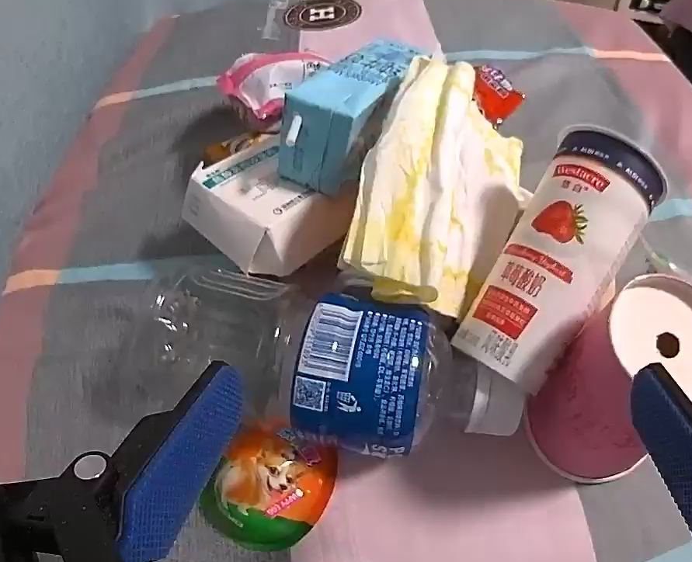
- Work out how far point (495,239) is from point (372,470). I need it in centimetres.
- 12.2 cm
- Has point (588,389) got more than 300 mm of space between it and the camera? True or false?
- false
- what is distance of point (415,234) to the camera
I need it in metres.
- 0.183 m
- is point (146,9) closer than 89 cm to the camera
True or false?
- true
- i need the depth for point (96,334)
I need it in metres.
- 0.255 m
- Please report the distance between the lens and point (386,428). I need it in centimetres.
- 16.6 cm
